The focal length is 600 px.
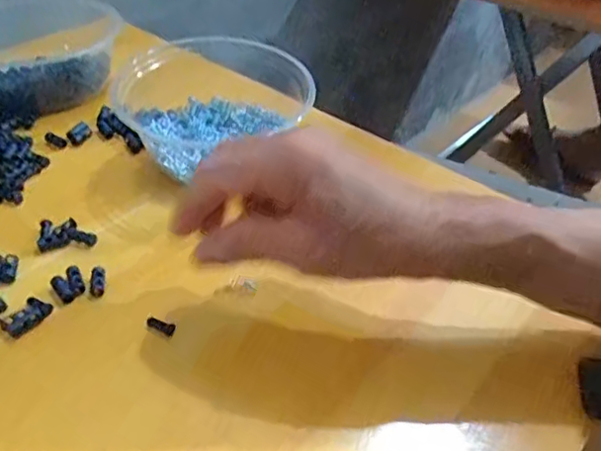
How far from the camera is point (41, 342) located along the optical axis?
323 mm

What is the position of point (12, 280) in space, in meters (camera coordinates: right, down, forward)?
(-0.169, 0.032, 0.353)

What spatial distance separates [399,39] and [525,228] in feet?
4.069

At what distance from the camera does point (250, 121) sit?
463 millimetres

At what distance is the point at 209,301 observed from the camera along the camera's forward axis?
13.56 inches

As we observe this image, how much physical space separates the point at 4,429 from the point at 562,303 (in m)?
0.277

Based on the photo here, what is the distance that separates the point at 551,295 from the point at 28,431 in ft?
0.856

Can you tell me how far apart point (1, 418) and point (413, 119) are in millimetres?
1489

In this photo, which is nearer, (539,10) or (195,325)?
(195,325)

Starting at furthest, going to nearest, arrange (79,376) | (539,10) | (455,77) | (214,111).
(455,77), (539,10), (214,111), (79,376)

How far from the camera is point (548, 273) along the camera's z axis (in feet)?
0.940

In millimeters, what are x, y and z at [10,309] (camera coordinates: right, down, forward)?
(-163, 47, 337)

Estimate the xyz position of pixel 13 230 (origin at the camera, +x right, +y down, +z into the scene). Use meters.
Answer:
(-0.184, 0.003, 0.385)

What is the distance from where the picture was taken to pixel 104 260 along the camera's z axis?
0.371 meters

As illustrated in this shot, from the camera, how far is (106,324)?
1.095 feet

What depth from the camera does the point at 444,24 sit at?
1353mm

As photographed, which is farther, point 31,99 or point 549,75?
point 549,75

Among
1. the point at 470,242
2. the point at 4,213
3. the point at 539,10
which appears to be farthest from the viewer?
the point at 539,10

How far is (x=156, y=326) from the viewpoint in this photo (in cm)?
33.1

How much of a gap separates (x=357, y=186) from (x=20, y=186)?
266 mm

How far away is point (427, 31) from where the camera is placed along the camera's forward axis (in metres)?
1.381

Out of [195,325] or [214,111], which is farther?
[214,111]

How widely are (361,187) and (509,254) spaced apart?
0.252 ft
